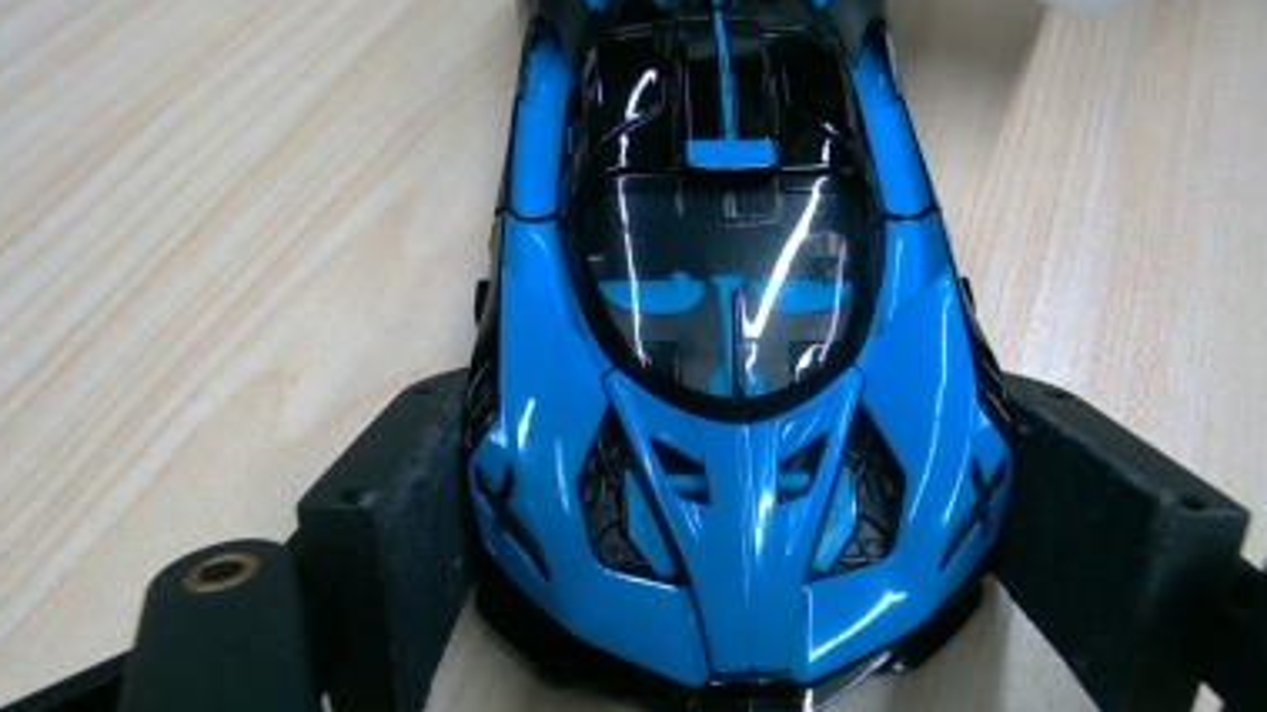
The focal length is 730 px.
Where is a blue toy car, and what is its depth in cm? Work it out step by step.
Location: (737, 419)
Edge pixels: (476, 345), (984, 345)
Apparent size = 984 - 476 = 508 px
Actual size ≈ 5.9 cm
Depth = focal length * actual size / apparent size = 730 * 5.9 / 508 = 8.5 cm
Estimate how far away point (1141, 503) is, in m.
0.064
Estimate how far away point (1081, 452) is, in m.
0.071
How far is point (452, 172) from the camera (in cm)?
14.0
